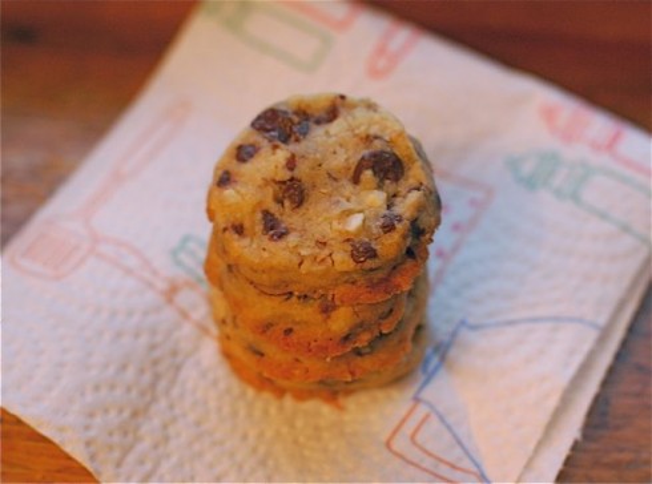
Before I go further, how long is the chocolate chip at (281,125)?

I'd put the chocolate chip at (281,125) at 0.5 in.

